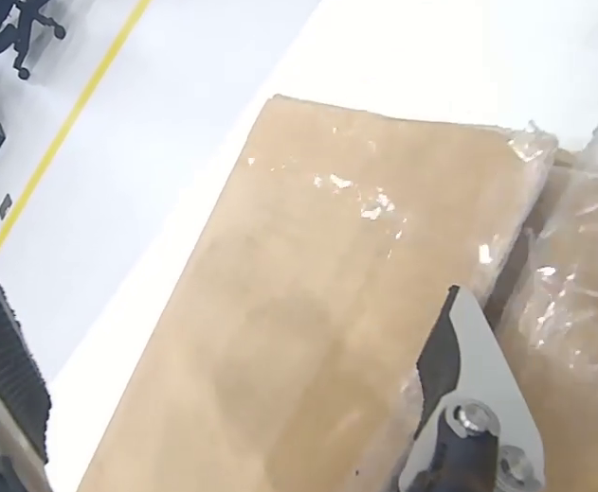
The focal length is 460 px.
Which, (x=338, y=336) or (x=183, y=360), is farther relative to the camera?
(x=183, y=360)

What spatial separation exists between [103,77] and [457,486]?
7.274ft

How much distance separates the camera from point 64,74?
2172 mm

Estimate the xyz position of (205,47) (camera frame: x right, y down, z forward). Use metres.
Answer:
(-0.331, -0.706, 1.601)

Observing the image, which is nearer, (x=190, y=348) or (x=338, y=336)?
(x=338, y=336)

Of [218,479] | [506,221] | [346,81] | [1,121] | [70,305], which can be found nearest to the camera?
[506,221]

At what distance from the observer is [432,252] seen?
14.6 cm

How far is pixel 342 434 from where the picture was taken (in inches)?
5.78

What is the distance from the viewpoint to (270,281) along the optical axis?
0.592 ft

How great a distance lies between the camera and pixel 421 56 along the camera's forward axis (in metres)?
0.370

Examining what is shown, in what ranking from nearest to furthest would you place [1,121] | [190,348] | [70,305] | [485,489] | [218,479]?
[485,489], [218,479], [190,348], [70,305], [1,121]

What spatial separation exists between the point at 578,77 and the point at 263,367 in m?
0.275

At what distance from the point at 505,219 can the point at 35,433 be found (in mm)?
135

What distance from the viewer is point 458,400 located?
0.312ft

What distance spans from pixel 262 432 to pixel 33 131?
251.0 centimetres

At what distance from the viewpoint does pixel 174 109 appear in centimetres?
158.8

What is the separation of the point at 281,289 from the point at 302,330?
1.9 centimetres

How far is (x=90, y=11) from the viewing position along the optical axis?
87.52 inches

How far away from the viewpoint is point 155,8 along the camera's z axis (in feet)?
6.152

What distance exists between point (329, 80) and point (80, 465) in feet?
1.495

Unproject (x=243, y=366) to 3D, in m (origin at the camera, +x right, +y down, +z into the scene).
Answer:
(-0.022, 0.047, 0.175)

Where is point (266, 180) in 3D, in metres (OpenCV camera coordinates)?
(-0.014, -0.028, 0.197)

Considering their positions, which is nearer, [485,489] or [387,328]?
[485,489]
